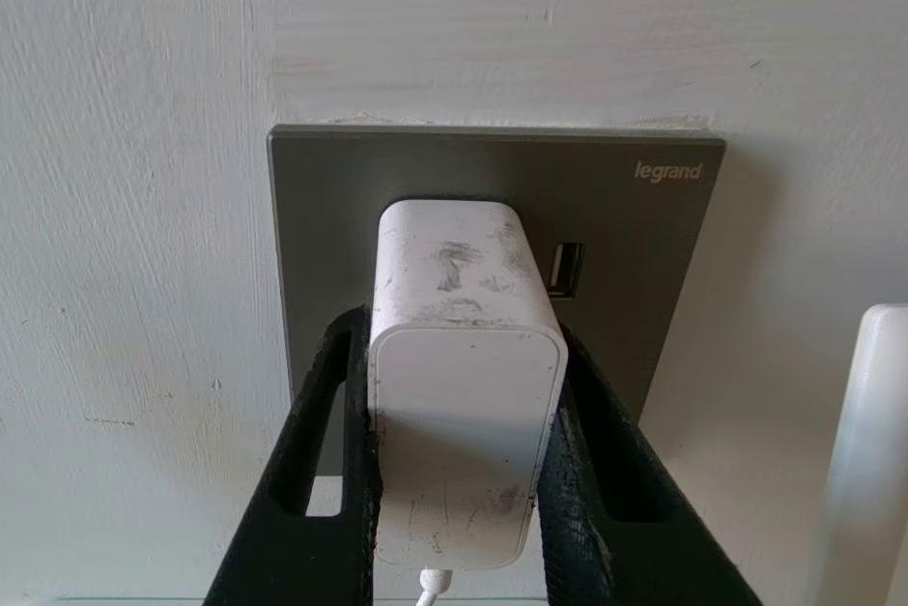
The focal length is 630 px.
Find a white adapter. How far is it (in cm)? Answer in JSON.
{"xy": [468, 354], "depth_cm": 9.5}
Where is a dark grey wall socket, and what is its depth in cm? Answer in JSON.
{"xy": [606, 191], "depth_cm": 12.9}
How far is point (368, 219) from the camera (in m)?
0.131
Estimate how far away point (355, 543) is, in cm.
7.7
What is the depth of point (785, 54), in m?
0.124
